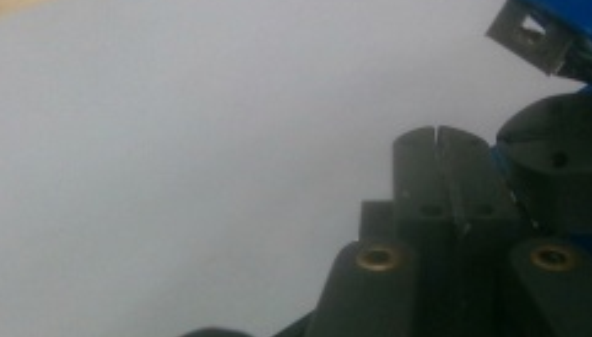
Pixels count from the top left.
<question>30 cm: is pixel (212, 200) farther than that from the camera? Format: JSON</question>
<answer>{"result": false}</answer>
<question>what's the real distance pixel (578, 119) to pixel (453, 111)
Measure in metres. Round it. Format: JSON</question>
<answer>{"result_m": 0.10}</answer>
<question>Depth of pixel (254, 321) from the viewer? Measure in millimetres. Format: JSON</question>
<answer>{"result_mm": 146}</answer>
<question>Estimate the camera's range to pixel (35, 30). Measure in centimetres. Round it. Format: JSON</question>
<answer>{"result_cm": 23}</answer>
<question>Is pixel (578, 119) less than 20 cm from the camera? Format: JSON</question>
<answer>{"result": true}</answer>
